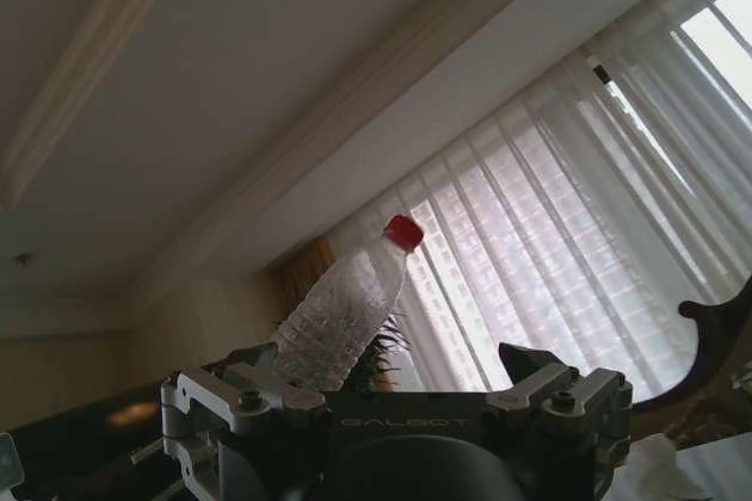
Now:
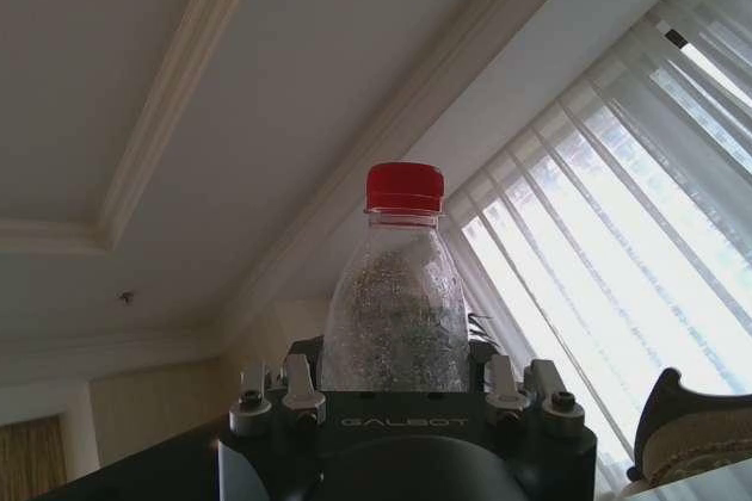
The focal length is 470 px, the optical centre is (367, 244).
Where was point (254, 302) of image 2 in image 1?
[169, 276]
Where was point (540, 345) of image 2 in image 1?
[448, 343]
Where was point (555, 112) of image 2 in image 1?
[489, 126]
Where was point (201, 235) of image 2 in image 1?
[116, 201]
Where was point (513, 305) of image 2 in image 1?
[428, 304]
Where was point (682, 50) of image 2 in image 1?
[606, 86]
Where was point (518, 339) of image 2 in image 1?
[429, 337]
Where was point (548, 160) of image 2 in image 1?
[477, 170]
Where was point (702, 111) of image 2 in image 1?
[615, 145]
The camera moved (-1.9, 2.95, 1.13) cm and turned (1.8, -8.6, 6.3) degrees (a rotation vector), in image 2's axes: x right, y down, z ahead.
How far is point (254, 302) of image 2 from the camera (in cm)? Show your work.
Same point in image 1: (169, 276)
Lens distortion: small
With the camera's turn undone = (169, 276) rotated by (-1.8, 8.6, -6.3) degrees = (252, 306)
Shift in y = 306 - 302 = 4 px, too small to triangulate
Depth by eye ≈ 311.2 cm
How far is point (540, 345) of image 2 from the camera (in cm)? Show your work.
Same point in image 1: (448, 343)
Lens distortion: small
With the camera's turn undone = (448, 343) rotated by (-1.8, 8.6, -6.3) degrees = (536, 349)
Shift in x = 536 - 540 = -4 px, too small to triangulate
Depth by eye ≈ 266.1 cm
